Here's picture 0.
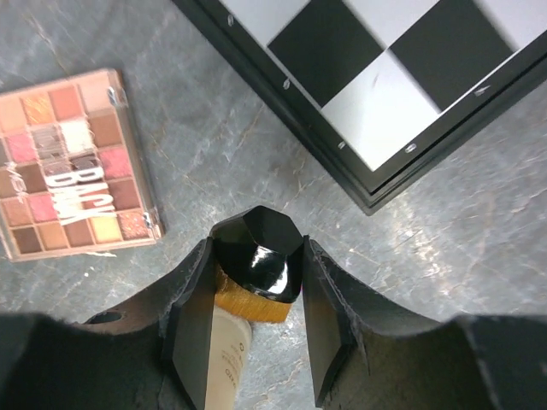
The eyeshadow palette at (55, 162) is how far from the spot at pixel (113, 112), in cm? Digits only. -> 4.9
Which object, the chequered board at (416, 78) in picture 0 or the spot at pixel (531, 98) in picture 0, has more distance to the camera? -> spot at pixel (531, 98) in picture 0
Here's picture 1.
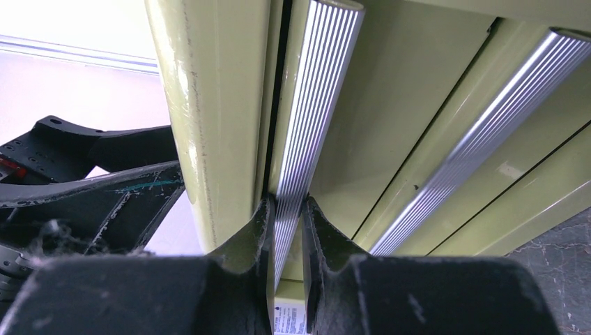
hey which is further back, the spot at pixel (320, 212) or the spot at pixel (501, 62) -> spot at pixel (320, 212)
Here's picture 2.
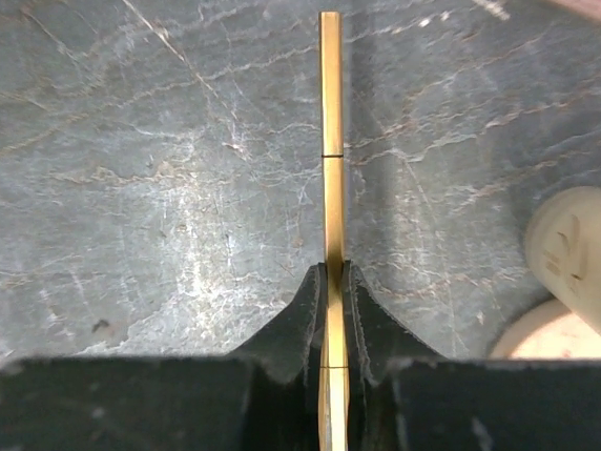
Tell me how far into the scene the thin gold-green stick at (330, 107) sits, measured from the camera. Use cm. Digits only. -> 13.8
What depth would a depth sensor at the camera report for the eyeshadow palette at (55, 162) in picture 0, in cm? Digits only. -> 21.6
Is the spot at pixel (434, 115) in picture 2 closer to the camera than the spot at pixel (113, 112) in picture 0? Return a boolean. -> true
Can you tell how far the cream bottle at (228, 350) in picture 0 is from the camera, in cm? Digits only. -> 20.3
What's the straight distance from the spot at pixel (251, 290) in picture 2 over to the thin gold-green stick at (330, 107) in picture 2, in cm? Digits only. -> 7.9
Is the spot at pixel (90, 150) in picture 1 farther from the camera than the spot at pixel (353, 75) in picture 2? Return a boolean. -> true
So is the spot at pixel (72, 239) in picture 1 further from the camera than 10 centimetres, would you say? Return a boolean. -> true
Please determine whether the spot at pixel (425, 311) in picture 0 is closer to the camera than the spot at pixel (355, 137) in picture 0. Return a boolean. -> false
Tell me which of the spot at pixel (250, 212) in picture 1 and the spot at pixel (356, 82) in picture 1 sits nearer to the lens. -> spot at pixel (356, 82) in picture 1
